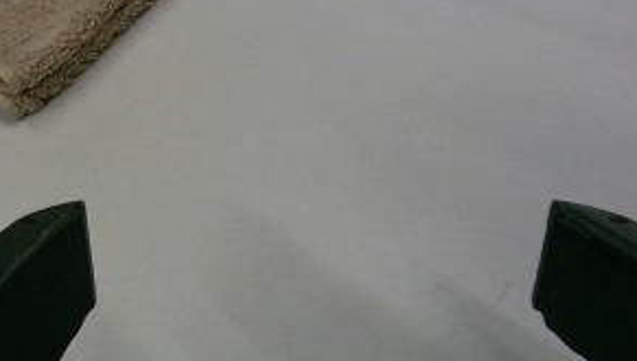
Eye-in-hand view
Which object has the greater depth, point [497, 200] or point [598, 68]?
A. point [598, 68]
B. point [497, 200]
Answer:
A.
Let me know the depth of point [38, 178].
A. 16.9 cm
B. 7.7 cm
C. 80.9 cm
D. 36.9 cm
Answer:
A.
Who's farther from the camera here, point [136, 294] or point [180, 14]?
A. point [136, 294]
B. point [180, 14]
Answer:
B.
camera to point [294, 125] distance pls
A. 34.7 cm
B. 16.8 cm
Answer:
B.
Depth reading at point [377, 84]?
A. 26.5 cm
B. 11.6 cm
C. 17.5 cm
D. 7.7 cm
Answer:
C.
